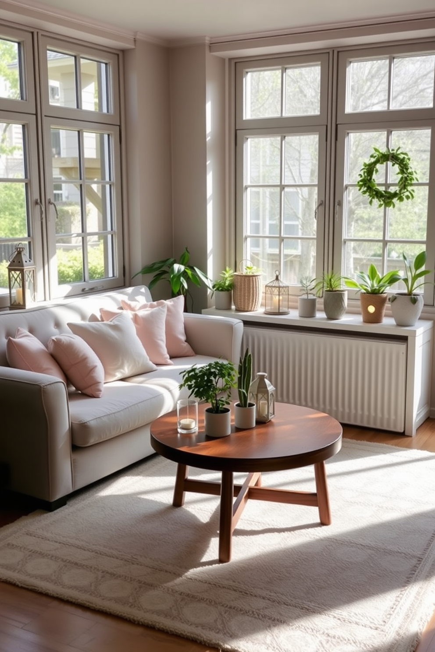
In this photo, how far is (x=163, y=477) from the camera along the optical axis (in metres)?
3.78

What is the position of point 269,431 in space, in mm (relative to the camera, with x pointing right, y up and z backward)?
(232, -468, -3117)

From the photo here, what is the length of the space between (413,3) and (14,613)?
372cm

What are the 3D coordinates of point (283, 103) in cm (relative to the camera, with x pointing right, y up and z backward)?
(47, 158, -498)

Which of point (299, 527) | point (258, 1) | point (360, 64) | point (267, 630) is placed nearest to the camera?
point (267, 630)

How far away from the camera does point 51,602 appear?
261cm

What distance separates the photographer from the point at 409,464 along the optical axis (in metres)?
3.94

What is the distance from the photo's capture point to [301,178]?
16.4 feet

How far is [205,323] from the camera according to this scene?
4656 mm

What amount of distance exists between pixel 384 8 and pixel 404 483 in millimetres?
2716

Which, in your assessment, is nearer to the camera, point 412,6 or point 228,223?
point 412,6

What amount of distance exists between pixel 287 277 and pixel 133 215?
47.8 inches

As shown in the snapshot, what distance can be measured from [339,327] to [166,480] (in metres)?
1.58

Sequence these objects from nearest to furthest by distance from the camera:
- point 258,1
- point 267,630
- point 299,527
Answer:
point 267,630 < point 299,527 < point 258,1

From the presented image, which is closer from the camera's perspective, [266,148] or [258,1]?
[258,1]

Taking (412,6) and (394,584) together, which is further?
(412,6)

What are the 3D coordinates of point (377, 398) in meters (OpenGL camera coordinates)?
(1.03, -0.47, -4.51)

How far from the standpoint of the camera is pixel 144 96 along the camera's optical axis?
4.95m

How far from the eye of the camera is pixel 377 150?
4.53m

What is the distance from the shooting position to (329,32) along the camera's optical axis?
14.8 feet

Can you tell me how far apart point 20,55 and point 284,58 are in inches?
70.8

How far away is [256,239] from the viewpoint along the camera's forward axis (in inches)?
208

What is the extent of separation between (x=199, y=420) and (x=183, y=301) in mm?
1567
